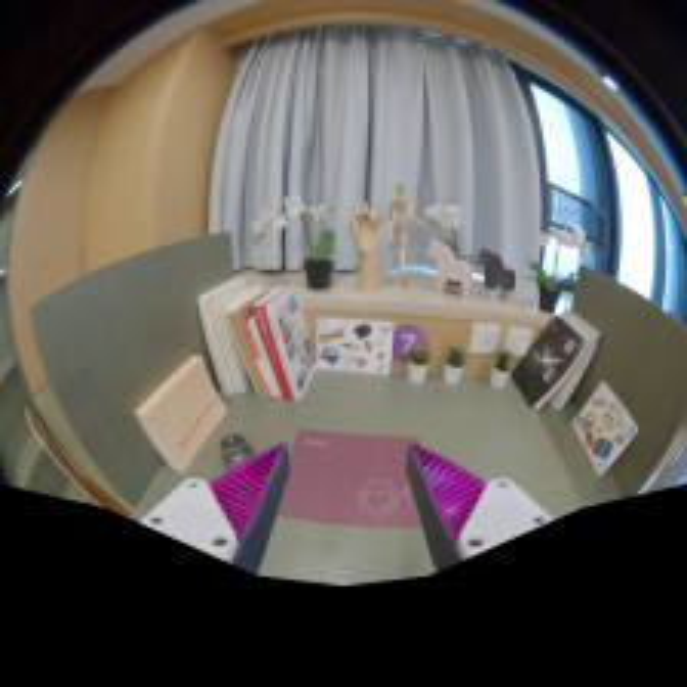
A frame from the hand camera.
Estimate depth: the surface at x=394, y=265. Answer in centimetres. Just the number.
101.2

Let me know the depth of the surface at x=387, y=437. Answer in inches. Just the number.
21.5

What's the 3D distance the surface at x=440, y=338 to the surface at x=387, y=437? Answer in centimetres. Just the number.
33.0

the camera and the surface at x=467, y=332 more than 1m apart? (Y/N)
N

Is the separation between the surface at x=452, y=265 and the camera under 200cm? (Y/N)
Y

